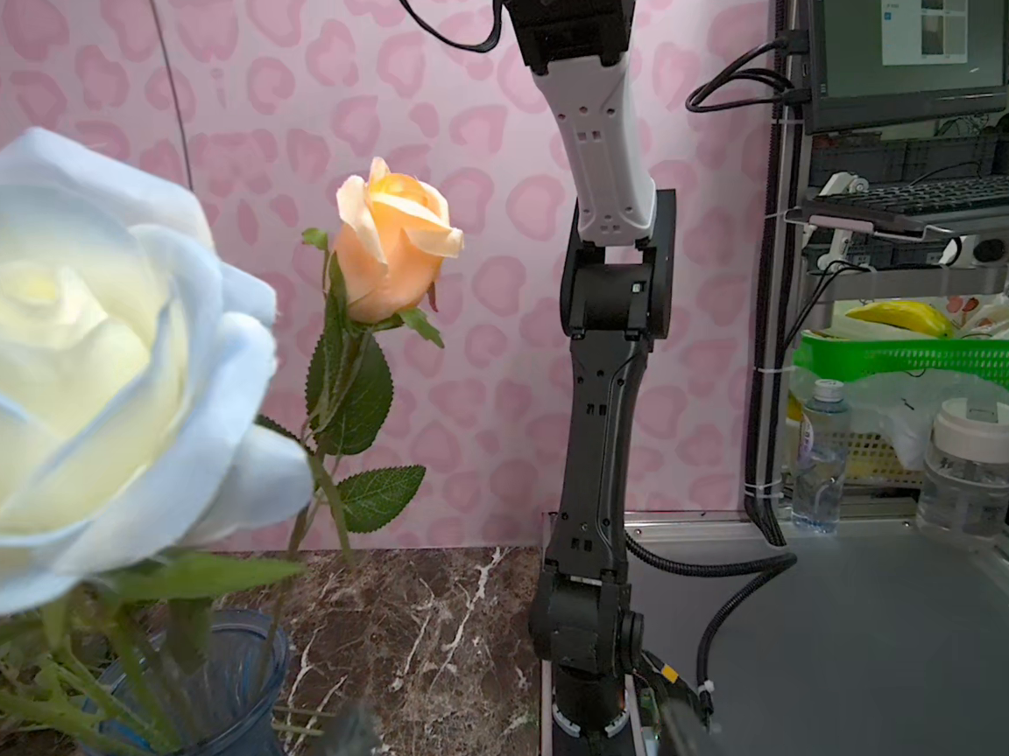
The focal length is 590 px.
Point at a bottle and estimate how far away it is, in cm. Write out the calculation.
Position in the image: (821, 465)
Edge pixels: (813, 530), (830, 380)
Span in pixels = sqrt((830 - 813)^2 + (530 - 380)^2) = 151 px
Physical span: about 18.8 cm
Distance from the camera = focal length * physical span / span in pixels = 590 * 18.8 / 151 = 73.5 cm
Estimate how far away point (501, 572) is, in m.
0.731
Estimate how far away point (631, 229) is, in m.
0.468
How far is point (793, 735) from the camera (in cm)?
50.6
